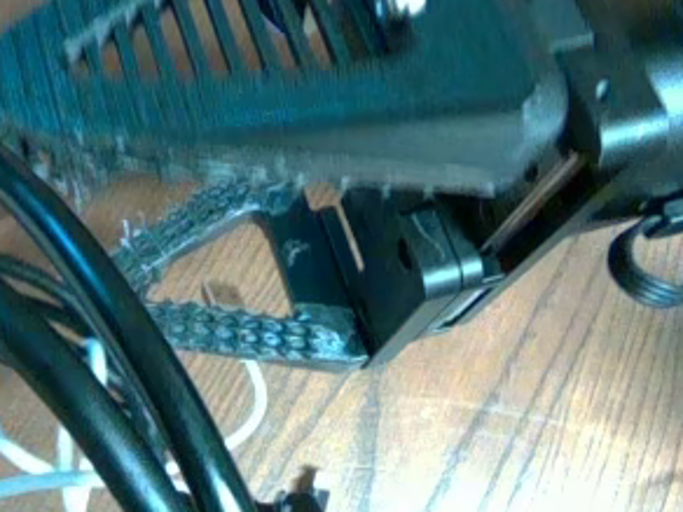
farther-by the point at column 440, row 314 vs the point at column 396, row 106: 76mm
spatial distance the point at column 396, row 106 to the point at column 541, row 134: 19mm
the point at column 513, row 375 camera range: 388mm
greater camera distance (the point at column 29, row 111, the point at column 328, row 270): the point at column 328, row 270
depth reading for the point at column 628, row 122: 121mm
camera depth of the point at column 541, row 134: 100mm
